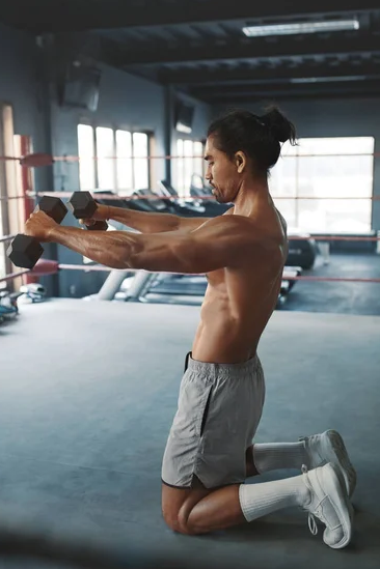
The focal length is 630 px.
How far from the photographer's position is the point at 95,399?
2.39 m

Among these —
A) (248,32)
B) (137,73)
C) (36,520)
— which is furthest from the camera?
(137,73)

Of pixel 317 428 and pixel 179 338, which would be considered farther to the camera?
pixel 179 338

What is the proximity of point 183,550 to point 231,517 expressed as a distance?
13cm

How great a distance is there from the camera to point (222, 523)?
1483mm

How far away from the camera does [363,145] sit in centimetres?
984

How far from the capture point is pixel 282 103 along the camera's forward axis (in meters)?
9.84

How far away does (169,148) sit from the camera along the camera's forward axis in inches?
307

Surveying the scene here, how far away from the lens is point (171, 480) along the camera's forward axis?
1497 mm

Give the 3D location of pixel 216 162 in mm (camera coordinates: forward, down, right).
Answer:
(1445, -283, 61)

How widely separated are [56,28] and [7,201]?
1277mm

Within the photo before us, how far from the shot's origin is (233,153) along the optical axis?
1424 millimetres

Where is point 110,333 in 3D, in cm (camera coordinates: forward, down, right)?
(330, 26, -42)

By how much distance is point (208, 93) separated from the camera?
908 cm

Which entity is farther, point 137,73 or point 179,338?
point 137,73

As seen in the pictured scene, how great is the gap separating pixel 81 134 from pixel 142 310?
2.55 meters

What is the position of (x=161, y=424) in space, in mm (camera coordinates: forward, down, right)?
(2162, 482, -98)

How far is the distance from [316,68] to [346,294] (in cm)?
288

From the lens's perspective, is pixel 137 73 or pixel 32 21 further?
pixel 137 73

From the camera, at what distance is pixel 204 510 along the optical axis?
1.48 m

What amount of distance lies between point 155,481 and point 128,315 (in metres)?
1.96

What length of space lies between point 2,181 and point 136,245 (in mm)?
3489

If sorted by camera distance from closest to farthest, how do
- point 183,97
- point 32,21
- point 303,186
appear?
1. point 32,21
2. point 183,97
3. point 303,186
